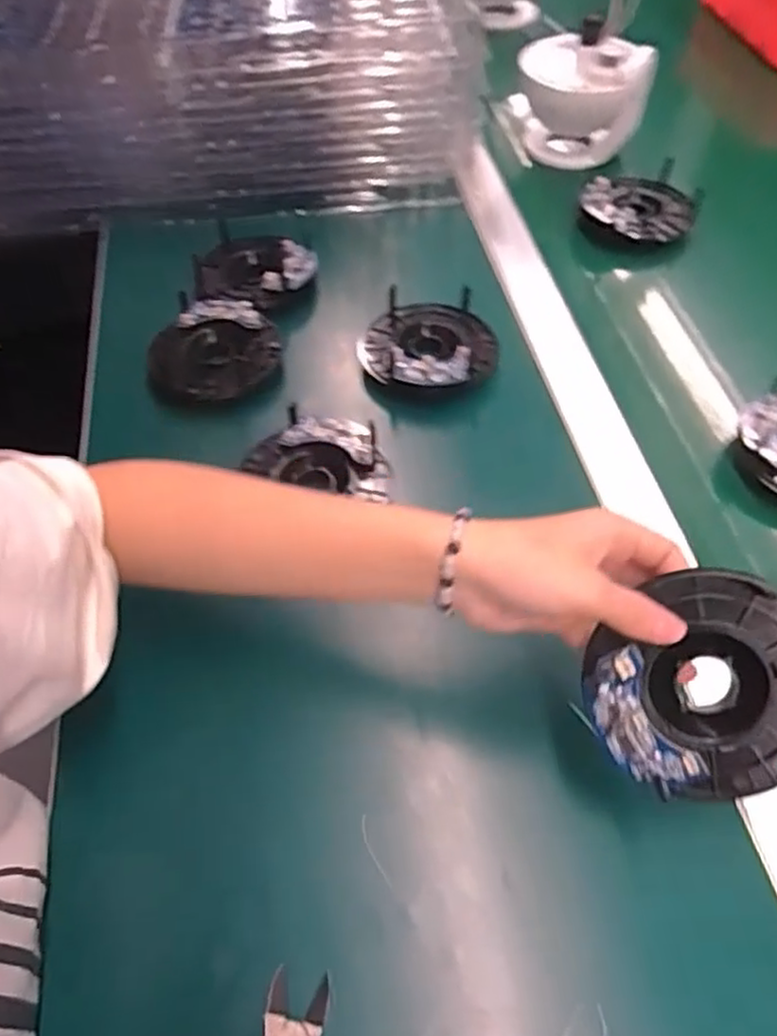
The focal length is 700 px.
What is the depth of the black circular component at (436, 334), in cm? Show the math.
Opposite edges: (356, 345), (499, 344)
Actual size ~ 10.7 cm
Size in the image = sqrt((499 - 356)**2 + (345 - 344)**2) = 143 px
Depth = focal length * actual size / size in the image = 700 * 10.7 / 143 = 52.4 cm
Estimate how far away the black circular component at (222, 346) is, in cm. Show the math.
Opposite edges: (147, 352), (282, 352)
Actual size ~ 10.2 cm
Size in the image = 282 - 147 = 135 px
Depth = focal length * actual size / size in the image = 700 * 10.2 / 135 = 52.9 cm
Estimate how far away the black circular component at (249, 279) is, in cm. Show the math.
Opposite edges: (194, 273), (318, 273)
Actual size ~ 10.4 cm
Size in the image = 318 - 194 = 124 px
Depth = focal length * actual size / size in the image = 700 * 10.4 / 124 = 58.7 cm
